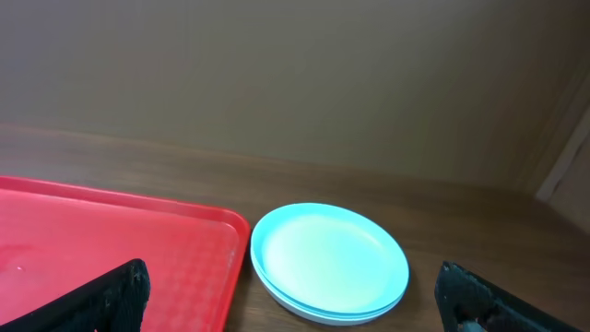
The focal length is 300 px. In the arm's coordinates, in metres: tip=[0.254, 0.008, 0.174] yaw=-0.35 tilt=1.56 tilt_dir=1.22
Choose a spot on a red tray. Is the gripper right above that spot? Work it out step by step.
Red tray: pixel (76, 230)
Spot straight below the gripper: below the picture
Offset right in the picture ≈ -0.241 m
Offset up in the picture ≈ 0.220 m
Picture right, in the arm's axes = (cos(yaw), sin(yaw)) = (cos(-0.35), sin(-0.35)) = (0.939, -0.343)
Picture up, in the arm's axes = (-sin(yaw), cos(yaw)) = (0.343, 0.939)
Move = offset right × picture right + offset up × picture up = -0.241 × (0.939, -0.343) + 0.220 × (0.343, 0.939) = (-0.151, 0.289) m
Goal = tip + move = (0.254, 0.008) + (-0.151, 0.289) = (0.103, 0.297) m
Distance to move = √((-0.151)² + 0.289²) = 0.326 m
Lined up (within 0.02 m)? 0.326 ≥ 0.02, so no
